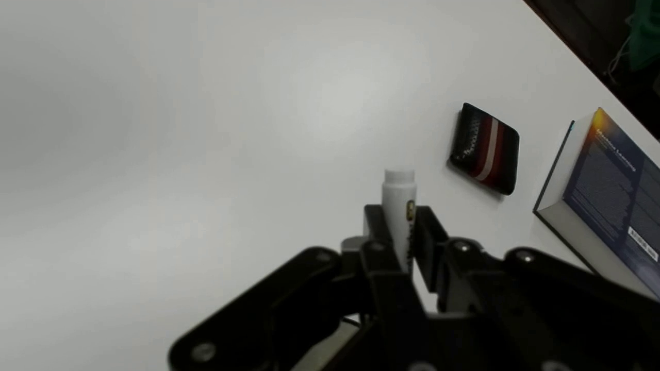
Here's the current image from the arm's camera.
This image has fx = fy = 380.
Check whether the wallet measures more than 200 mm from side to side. no
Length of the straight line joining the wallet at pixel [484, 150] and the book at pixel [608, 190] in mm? 196 mm
